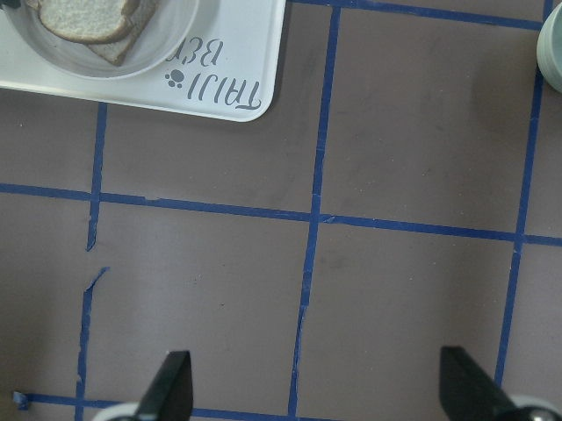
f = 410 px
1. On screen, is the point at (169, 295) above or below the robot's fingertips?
The point at (169, 295) appears above the robot's fingertips in the photo.
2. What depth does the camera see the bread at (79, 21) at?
The bread at (79, 21) sits about 16.0 inches away.
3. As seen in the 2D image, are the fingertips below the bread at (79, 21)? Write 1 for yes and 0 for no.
1.
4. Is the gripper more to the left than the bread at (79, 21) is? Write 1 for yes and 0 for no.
0
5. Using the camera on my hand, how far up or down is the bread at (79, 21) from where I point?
8.6 inches up relative to the gripper axis.
